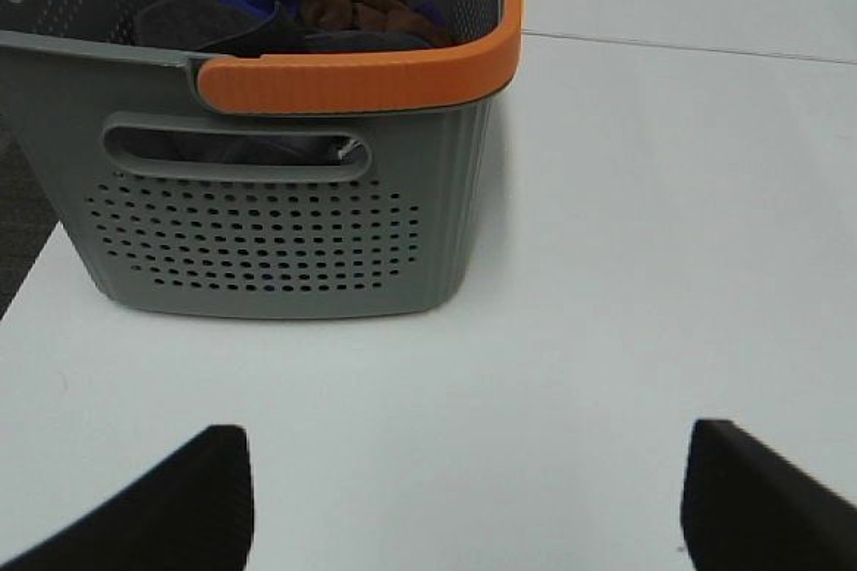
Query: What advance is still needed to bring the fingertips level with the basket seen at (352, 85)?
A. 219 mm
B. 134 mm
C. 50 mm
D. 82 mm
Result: A. 219 mm
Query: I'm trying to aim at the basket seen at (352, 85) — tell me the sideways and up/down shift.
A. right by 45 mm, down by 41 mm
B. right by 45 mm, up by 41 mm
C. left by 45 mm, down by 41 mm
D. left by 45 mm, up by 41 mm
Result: D. left by 45 mm, up by 41 mm
